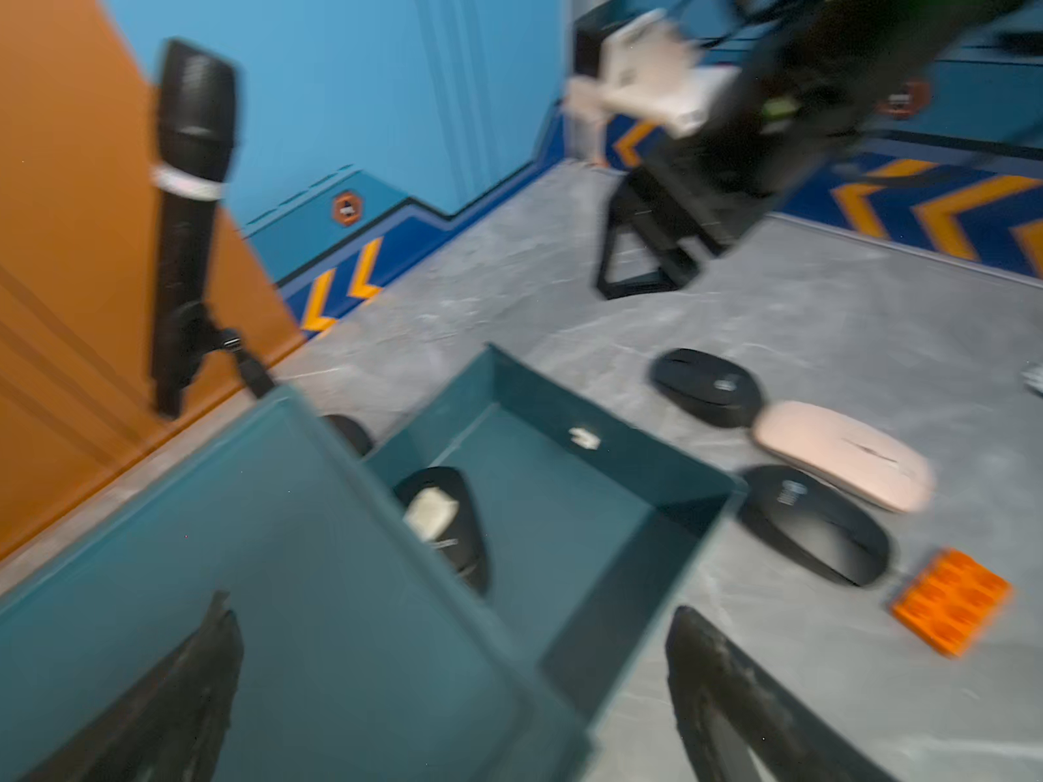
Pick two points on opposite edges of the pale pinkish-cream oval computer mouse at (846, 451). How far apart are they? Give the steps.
Real span ≈ 5.4 cm
Edges: (831, 482), (861, 422)
Apparent span = √((861 - 831)² + (482 - 422)²) = 67 px
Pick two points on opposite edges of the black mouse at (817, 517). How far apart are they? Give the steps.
Real span ≈ 5.7 cm
Edges: (793, 560), (834, 489)
Apparent span = √((834 - 793)² + (560 - 489)²) = 82 px
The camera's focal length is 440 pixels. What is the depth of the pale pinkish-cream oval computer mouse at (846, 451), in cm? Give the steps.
Distance from the camera = focal length × real span / apparent span = 440 × 5.4 / 67 = 35.5 cm
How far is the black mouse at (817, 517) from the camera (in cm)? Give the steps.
Distance from the camera = focal length × real span / apparent span = 440 × 5.7 / 82 = 30.6 cm
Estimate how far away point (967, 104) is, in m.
0.439
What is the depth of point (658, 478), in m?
0.278
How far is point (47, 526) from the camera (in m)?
0.522
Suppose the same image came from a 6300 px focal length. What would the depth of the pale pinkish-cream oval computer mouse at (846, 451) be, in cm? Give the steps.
Distance from the camera = focal length × real span / apparent span = 6300 × 5.4 / 67 = 507.8 cm
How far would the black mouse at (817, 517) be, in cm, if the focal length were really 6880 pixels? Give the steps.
Distance from the camera = focal length × real span / apparent span = 6880 × 5.7 / 82 = 478.2 cm
